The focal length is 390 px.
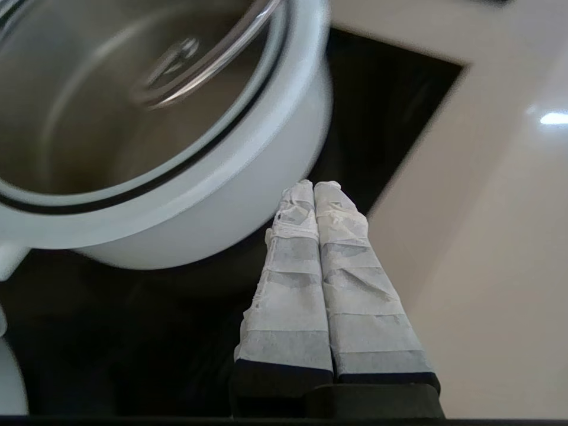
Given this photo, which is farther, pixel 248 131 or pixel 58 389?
pixel 58 389

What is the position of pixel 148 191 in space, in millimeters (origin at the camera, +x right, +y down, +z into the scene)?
(-87, -14, 246)

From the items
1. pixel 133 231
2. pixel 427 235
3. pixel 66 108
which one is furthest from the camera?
pixel 66 108

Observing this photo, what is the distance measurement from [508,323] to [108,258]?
1.030 feet

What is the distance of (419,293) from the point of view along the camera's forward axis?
291 millimetres

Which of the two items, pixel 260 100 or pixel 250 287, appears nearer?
pixel 260 100

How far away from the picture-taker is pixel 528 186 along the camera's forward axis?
30.7cm

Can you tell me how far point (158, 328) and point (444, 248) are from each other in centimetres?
24.7

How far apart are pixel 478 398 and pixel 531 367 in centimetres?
4.1

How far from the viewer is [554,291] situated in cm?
27.2

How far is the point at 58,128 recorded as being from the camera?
0.423 metres

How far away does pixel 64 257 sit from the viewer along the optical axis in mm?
384

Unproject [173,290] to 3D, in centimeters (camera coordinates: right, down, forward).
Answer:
(-10.0, 6.9, 34.3)

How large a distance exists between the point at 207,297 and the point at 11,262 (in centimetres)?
16.0

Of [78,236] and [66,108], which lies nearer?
[78,236]

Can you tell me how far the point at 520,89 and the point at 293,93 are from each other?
0.226 m

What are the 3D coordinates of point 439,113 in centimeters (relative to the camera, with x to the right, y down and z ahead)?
(14.2, -9.0, 35.2)

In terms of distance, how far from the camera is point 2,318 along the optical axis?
30.7 cm

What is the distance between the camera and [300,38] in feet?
0.874

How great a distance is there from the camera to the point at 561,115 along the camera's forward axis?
0.325 m

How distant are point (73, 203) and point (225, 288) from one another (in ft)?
0.456

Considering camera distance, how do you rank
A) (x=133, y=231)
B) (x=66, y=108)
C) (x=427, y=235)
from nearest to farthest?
(x=133, y=231)
(x=427, y=235)
(x=66, y=108)

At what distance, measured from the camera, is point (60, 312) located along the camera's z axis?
360mm
